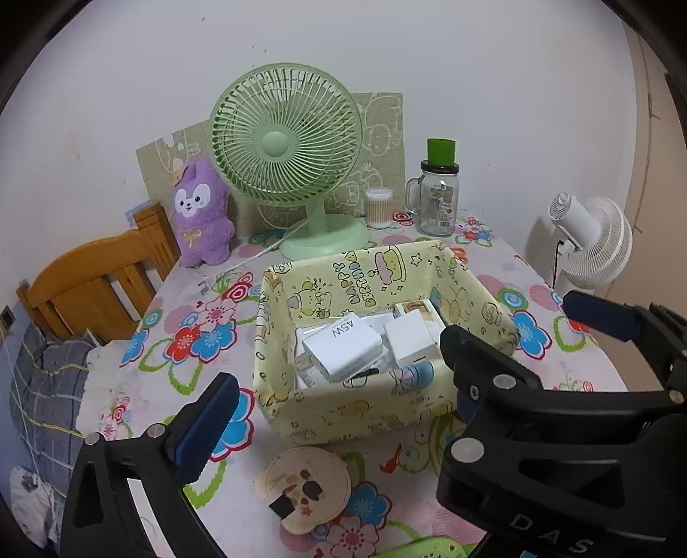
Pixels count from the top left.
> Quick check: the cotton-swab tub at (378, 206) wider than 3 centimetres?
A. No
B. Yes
B. Yes
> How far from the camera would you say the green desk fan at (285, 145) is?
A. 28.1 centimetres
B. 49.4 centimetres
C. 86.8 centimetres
A. 28.1 centimetres
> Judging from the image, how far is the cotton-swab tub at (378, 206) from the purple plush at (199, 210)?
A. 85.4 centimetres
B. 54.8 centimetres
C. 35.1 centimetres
C. 35.1 centimetres
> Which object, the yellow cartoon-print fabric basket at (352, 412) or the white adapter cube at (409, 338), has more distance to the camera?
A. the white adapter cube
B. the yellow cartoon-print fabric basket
A. the white adapter cube
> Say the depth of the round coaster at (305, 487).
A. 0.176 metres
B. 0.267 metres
A. 0.176 metres
